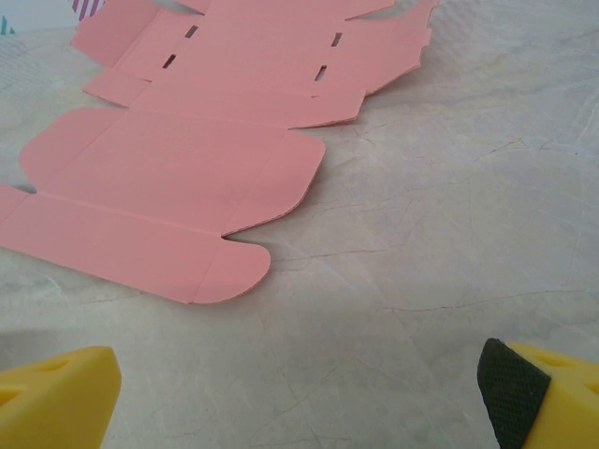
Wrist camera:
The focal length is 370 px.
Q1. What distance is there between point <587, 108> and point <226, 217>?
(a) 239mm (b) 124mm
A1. a

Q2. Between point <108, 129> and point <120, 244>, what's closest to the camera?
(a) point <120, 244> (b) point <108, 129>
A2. a

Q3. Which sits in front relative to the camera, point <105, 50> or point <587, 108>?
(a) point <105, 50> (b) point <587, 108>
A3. b

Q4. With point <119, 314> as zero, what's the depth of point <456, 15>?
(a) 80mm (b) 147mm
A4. b

